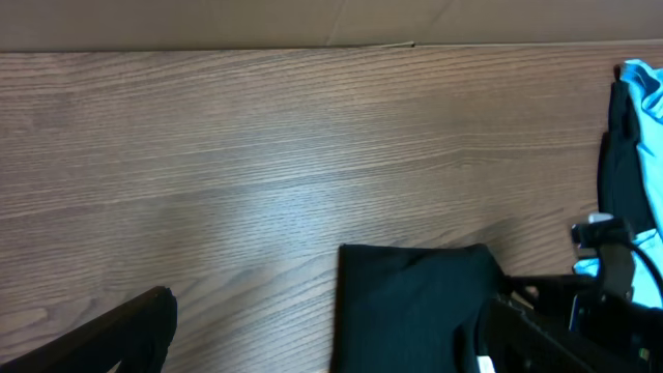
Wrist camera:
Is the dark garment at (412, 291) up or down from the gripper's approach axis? down
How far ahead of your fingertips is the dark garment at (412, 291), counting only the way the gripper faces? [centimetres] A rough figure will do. 24 centimetres
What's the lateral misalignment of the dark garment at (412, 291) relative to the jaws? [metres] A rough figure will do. right by 0.10 metres
